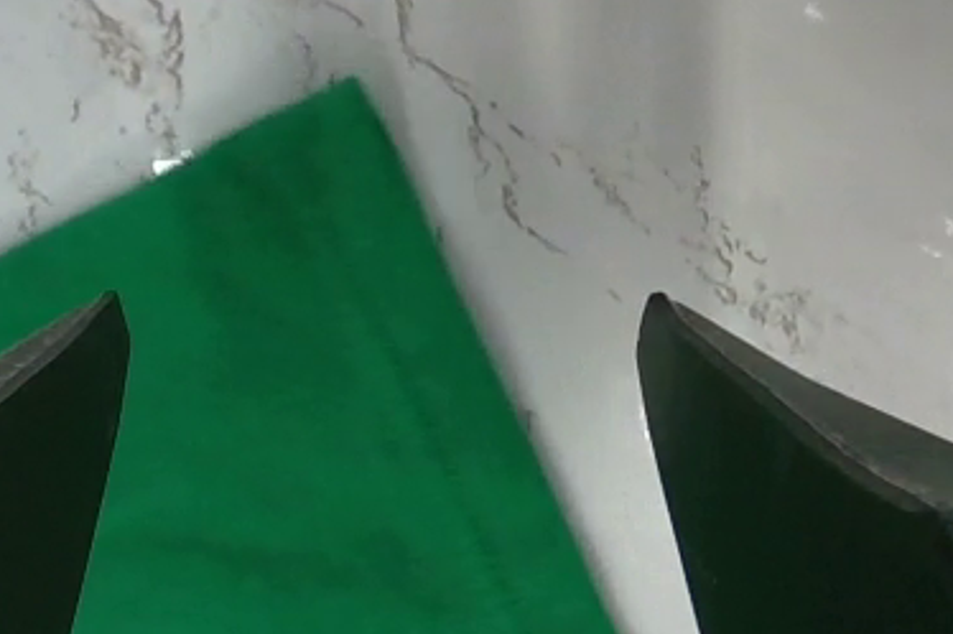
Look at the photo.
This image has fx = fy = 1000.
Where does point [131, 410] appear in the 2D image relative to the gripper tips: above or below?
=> below
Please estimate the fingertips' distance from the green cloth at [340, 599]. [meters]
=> 0.070
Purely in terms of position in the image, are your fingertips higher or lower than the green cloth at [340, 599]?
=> higher
